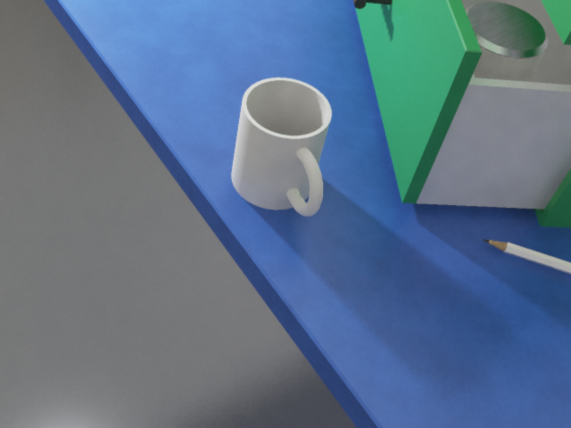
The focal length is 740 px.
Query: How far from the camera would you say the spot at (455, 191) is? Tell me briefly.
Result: The camera is 0.612 m from the spot at (455, 191).
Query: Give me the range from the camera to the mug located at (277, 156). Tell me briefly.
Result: It's about 0.555 m away.
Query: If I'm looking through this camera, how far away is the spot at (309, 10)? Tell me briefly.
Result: Maybe 0.791 m.
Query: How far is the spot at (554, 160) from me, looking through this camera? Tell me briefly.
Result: About 0.593 m from the camera.
